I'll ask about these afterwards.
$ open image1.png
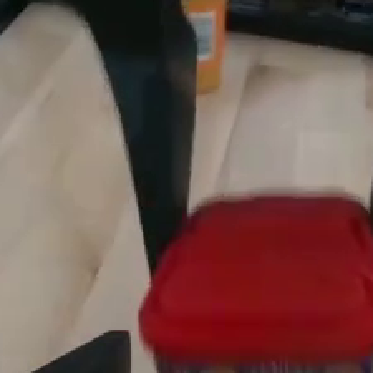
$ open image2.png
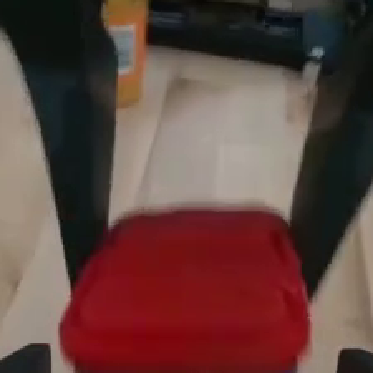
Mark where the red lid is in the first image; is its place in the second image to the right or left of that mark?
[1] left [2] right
1
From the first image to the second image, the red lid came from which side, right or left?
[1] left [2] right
2
